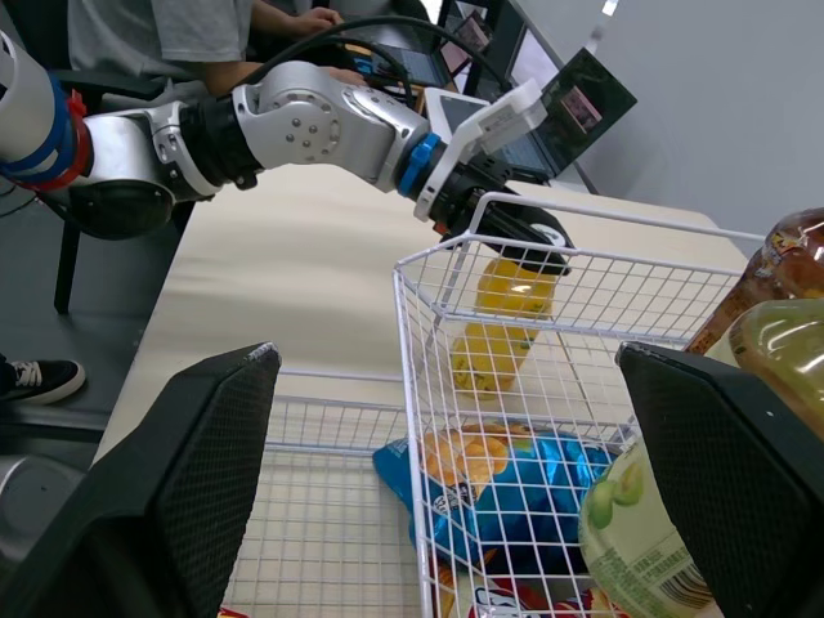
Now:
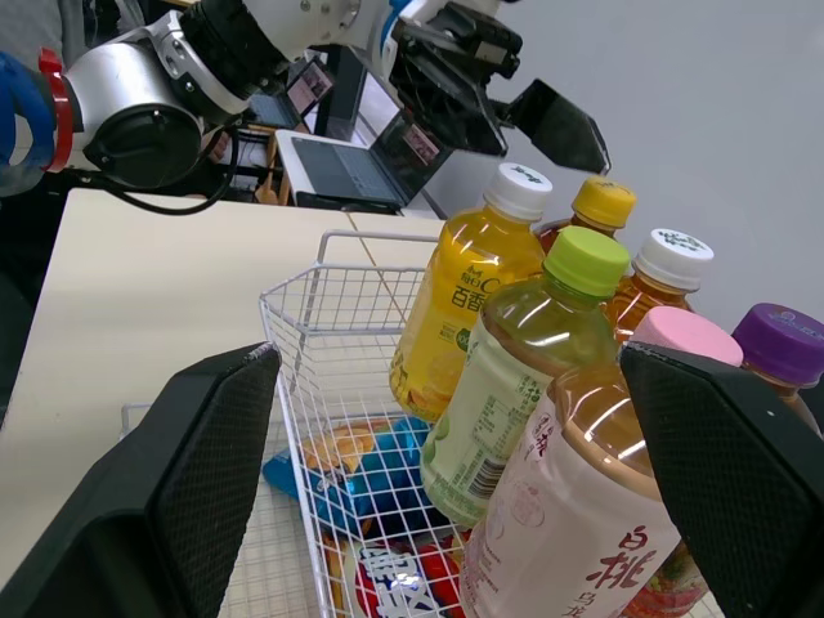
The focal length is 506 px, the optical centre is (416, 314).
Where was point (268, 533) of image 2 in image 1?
[370, 531]
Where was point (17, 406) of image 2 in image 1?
[146, 345]
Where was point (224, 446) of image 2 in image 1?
on the gripper
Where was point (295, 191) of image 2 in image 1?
hidden
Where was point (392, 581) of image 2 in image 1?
out of view
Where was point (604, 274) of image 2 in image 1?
out of view
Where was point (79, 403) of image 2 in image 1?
[201, 351]
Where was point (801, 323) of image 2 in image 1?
out of view
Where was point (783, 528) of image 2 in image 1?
on the gripper
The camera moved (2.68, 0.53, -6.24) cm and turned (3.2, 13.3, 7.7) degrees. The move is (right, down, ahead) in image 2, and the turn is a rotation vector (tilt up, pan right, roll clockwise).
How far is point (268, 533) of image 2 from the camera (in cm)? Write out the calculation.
Match in image 1: (370, 531)
Lens distortion: small
Corrected for the turn = (370, 531) rotated by (-3.2, -13.3, -7.7) degrees = (279, 589)
Disparity in y = 589 - 533 = 56 px
Pixels from centre = 589 - 314 = 275 px
Depth = (focal length * move down - pixels from centre * move ahead) / disparity = (506 * 0.53 - 275 * (-6.24)) / 56 = (268.18 - (-1716)) / 56 = 1984.18 / 56 = 35.4 cm
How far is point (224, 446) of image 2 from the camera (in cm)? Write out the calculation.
Match in image 1: it moves with the camera, so can't triangulate
Depth: about 7.3 cm
